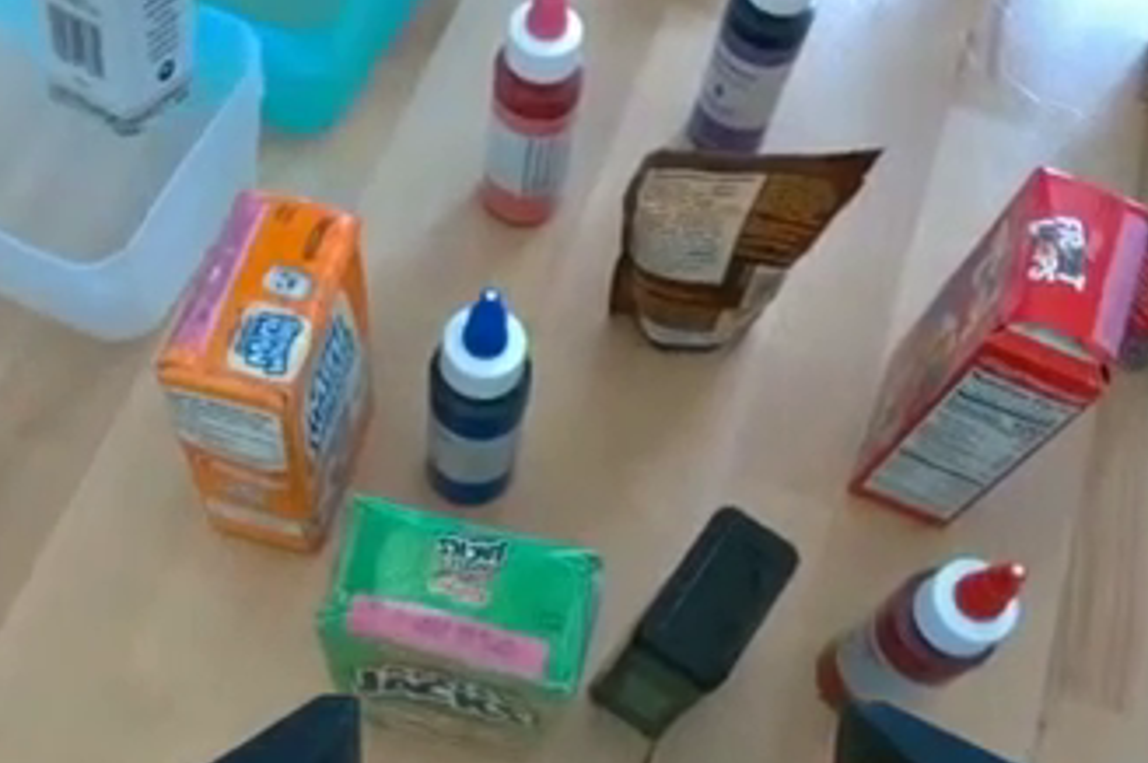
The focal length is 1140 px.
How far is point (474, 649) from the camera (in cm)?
29.8
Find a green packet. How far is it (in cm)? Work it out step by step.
Position in the image: (460, 607)
Edges: (331, 596), (585, 660)
Apparent size = sqrt((585 - 331)^2 + (660 - 596)^2) = 262 px
Actual size ≈ 7.0 cm
Distance = focal length * actual size / apparent size = 1140 * 7.0 / 262 = 30.5 cm
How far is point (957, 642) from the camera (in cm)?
34.1
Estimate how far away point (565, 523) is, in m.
0.446
